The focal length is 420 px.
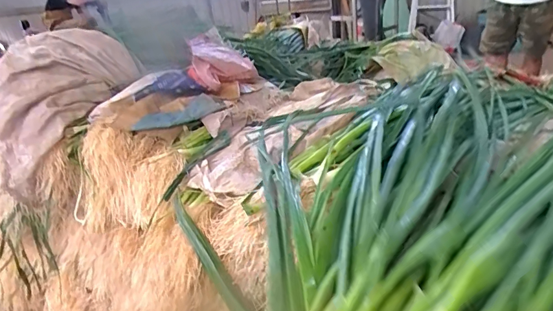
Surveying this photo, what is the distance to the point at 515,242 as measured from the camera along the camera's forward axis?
36.1cm

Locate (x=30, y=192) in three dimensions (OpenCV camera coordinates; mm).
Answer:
(-513, 76, 869)

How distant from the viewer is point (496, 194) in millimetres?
431

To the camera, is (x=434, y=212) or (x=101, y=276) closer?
(x=434, y=212)

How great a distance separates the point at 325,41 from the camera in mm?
1789

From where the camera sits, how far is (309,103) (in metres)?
0.956

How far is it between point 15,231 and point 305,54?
1.100 m

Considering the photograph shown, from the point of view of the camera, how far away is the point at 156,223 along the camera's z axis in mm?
692

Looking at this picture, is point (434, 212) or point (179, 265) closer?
point (434, 212)

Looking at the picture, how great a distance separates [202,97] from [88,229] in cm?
36.2

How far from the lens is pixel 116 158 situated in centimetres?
81.8

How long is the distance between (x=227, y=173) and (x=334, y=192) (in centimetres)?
26.1

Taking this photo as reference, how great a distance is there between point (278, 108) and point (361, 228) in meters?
0.643

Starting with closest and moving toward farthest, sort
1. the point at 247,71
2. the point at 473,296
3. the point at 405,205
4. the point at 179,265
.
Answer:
the point at 473,296, the point at 405,205, the point at 179,265, the point at 247,71

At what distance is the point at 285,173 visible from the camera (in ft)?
1.767

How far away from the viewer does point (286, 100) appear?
1.022 meters

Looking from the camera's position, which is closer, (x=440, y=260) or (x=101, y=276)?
(x=440, y=260)

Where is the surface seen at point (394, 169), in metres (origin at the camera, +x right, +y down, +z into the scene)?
(0.126, 0.015, 0.448)

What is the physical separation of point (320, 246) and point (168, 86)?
24.49 inches

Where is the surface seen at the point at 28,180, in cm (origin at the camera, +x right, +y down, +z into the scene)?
(-50.6, 5.1, 85.0)

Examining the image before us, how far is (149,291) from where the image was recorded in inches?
27.60

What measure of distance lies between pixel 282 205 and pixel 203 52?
60.1 centimetres

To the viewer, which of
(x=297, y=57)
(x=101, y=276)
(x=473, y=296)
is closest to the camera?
(x=473, y=296)
